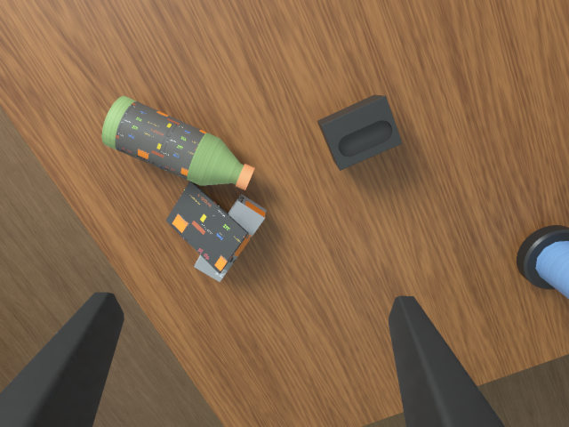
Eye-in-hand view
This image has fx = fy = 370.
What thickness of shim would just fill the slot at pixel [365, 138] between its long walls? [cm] 2.5
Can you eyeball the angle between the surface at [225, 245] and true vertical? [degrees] 62
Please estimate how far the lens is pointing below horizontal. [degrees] 71
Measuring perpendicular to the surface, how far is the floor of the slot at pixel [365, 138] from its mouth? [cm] 0.7
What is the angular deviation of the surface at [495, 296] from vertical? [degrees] 90
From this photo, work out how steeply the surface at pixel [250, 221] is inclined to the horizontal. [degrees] 0
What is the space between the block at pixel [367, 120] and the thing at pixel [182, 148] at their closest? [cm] 9.2
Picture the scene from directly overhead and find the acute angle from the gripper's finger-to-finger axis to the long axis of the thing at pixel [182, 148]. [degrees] 24
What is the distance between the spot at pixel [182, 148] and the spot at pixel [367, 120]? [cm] 20.6
